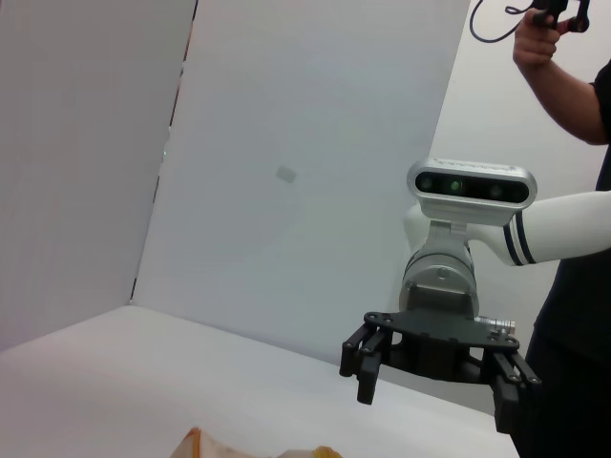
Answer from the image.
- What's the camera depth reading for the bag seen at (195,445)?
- Close to 11.9 inches.
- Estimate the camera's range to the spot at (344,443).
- Approximately 24.8 inches.
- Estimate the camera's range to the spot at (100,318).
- Maybe 33.0 inches.
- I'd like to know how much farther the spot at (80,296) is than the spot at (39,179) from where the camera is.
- Just about 5.7 inches.
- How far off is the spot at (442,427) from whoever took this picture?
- Around 29.2 inches.
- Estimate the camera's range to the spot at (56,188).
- Close to 26.5 inches.
